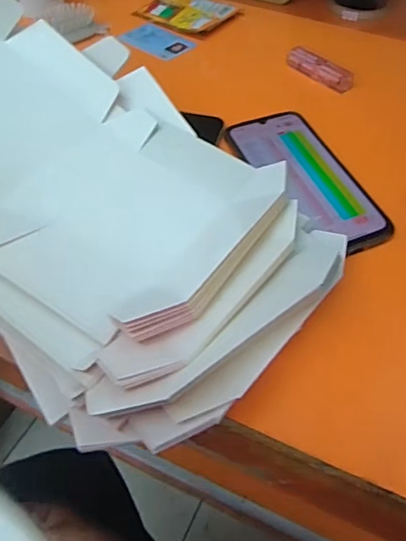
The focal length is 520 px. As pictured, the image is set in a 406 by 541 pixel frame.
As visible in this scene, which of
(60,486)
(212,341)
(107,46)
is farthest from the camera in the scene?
(60,486)

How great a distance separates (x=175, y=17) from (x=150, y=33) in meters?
0.043

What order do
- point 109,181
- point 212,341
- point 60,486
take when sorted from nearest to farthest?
point 212,341 < point 109,181 < point 60,486

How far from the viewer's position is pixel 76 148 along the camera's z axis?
41.4cm

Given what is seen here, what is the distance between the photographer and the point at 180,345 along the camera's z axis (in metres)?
0.298

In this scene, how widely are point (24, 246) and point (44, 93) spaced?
14.6 cm

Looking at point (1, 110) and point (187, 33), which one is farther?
point (187, 33)

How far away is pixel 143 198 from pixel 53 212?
0.063m

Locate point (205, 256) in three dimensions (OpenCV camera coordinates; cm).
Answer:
(0.3, -1.1, 34.5)

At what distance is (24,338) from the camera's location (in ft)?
1.052

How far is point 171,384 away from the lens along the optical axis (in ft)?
0.932

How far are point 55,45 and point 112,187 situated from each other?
15.0cm

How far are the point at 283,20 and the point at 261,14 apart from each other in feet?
0.105

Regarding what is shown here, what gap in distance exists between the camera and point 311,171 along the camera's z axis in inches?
17.01

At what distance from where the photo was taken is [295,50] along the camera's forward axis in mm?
545

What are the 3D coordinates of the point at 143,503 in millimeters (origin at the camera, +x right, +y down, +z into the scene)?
(-104, 423, 1104)

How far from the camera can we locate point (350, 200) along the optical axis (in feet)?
1.335

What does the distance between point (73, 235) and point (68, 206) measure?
2.9cm

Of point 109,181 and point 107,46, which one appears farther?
point 107,46

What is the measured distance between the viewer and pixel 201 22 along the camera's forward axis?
59.8cm

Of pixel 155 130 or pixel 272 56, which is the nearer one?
pixel 155 130

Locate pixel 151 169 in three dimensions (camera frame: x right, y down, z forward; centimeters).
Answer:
(-3.9, -8.0, 40.2)

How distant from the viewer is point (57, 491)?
1.761 ft
